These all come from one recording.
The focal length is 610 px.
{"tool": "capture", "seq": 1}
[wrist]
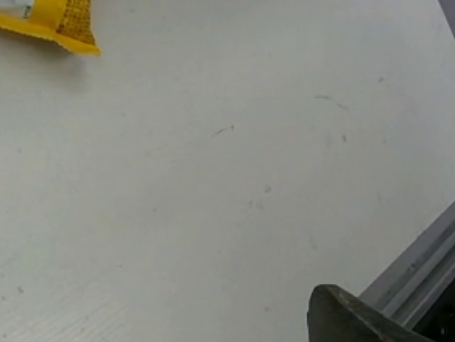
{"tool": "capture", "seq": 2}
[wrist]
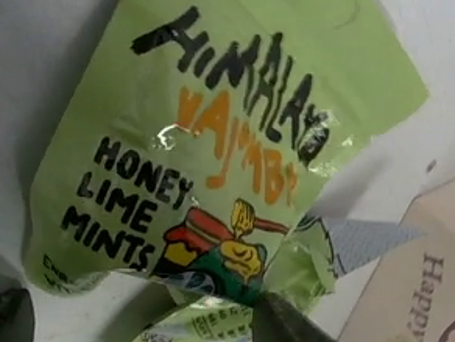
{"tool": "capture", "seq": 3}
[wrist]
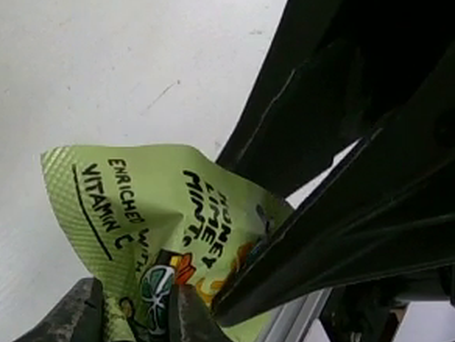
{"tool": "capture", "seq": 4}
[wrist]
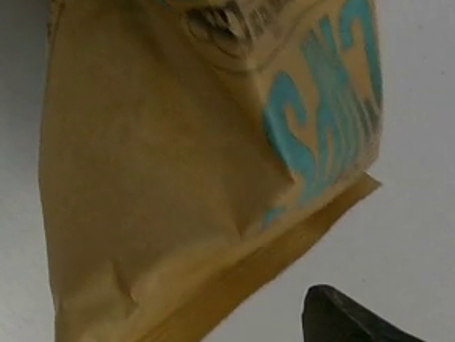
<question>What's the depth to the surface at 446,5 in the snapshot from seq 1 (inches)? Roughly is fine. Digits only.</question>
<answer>27</answer>
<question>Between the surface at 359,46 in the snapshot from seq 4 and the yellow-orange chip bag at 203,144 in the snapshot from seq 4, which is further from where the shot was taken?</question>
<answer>surface at 359,46 in the snapshot from seq 4</answer>
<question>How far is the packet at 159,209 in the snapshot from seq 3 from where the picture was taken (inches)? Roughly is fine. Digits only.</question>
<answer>5</answer>
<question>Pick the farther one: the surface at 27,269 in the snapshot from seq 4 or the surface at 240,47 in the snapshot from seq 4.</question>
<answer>surface at 27,269 in the snapshot from seq 4</answer>
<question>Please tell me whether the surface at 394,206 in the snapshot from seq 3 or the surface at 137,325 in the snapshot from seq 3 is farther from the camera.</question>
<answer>surface at 394,206 in the snapshot from seq 3</answer>
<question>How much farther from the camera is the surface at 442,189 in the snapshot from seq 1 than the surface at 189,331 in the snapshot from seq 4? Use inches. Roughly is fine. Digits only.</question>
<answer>15</answer>
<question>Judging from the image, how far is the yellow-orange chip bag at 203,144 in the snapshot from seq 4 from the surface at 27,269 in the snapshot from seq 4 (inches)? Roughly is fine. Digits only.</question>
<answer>6</answer>
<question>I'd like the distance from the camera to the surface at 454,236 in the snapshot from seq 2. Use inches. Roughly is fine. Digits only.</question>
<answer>10</answer>
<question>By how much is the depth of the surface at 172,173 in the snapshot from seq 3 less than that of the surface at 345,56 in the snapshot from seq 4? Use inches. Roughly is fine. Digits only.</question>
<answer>3</answer>
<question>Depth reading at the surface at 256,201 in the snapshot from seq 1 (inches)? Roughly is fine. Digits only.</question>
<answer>16</answer>
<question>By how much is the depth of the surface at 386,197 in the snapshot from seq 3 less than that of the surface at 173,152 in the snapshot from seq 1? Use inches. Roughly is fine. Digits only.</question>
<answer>9</answer>
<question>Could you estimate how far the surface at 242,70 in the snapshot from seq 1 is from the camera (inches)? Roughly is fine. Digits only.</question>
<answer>17</answer>
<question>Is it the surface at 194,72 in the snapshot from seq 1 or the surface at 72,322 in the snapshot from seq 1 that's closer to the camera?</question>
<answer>surface at 72,322 in the snapshot from seq 1</answer>
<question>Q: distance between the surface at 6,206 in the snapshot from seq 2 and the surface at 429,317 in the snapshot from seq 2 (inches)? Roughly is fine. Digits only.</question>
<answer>8</answer>
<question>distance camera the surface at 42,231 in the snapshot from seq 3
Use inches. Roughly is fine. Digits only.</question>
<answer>11</answer>
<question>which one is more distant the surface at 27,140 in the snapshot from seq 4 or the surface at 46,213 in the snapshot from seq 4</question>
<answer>surface at 27,140 in the snapshot from seq 4</answer>
